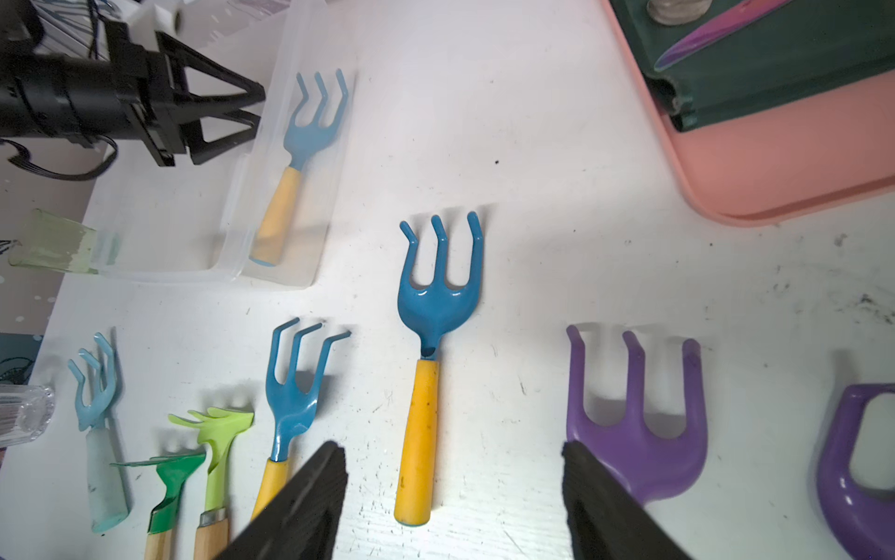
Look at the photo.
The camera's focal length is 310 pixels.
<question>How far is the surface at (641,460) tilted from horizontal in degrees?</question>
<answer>About 9 degrees.</answer>
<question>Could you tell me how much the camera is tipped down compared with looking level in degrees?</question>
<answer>About 66 degrees.</answer>
